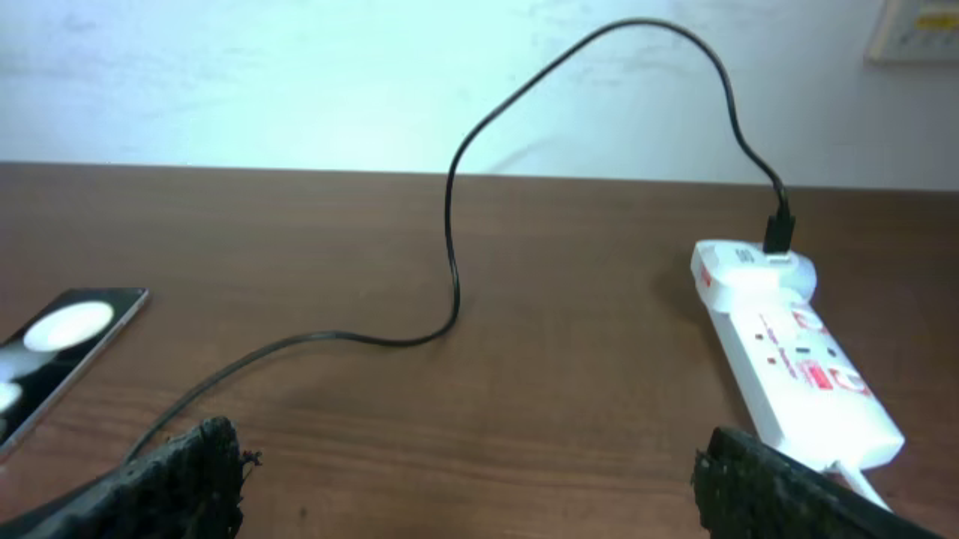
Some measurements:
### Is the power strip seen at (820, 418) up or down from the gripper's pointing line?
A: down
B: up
A

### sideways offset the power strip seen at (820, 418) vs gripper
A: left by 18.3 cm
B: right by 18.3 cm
B

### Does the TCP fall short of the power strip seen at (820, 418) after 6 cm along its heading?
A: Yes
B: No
A

